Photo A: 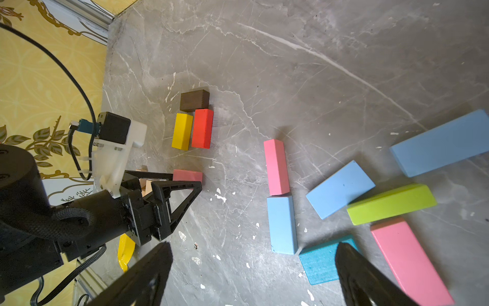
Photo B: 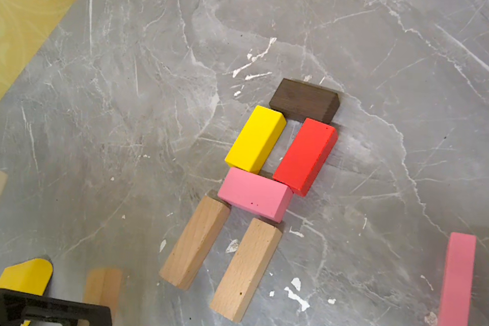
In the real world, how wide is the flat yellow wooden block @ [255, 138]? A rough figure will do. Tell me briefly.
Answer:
3 cm, roughly.
